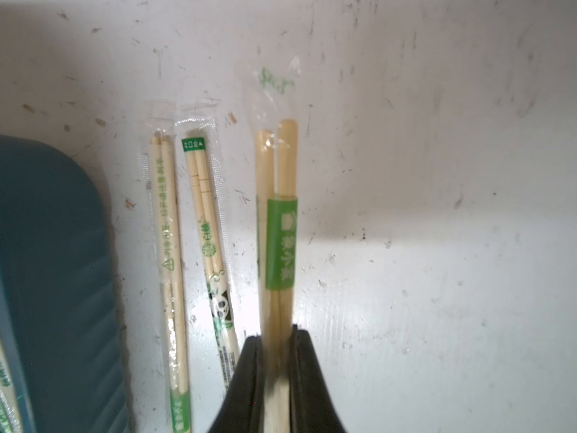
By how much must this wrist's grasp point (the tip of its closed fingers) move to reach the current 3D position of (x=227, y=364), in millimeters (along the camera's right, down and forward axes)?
(-33, 37, 55)

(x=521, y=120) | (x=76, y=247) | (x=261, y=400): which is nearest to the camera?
(x=261, y=400)

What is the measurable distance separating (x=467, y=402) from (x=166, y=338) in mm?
189

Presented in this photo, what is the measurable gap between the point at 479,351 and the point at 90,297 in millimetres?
216

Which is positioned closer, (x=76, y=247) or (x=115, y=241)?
(x=76, y=247)

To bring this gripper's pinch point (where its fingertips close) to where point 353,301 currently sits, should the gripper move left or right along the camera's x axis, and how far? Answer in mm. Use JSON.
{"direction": "right", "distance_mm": 44}

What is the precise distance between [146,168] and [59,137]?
50mm

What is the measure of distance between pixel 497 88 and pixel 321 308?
13.8 cm

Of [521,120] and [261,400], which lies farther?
[521,120]

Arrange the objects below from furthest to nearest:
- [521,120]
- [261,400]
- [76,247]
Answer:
[521,120]
[76,247]
[261,400]

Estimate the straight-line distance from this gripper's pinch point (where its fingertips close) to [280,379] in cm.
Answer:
1.8

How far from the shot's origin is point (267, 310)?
0.087 metres

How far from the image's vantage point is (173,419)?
0.155 meters

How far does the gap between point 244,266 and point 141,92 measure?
0.102 metres

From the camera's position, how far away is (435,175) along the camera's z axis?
13.2cm

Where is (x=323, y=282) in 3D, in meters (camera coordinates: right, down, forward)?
(0.020, 0.036, 0.142)

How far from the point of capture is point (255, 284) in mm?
141

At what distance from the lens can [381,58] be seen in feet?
0.396

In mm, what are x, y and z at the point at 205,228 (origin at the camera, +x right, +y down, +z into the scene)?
(-47, 6, 133)

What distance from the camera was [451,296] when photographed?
0.145m

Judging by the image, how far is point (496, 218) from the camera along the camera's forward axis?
0.450 feet

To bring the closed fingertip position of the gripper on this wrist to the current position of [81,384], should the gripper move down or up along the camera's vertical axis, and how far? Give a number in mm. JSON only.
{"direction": "down", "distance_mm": 24}

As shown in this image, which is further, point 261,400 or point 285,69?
point 285,69

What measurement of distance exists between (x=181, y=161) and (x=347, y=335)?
0.134 meters

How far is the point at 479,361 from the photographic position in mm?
153

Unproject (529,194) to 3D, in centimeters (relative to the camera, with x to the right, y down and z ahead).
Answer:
(12.5, -1.1, 13.5)

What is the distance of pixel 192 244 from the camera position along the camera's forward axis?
0.136m
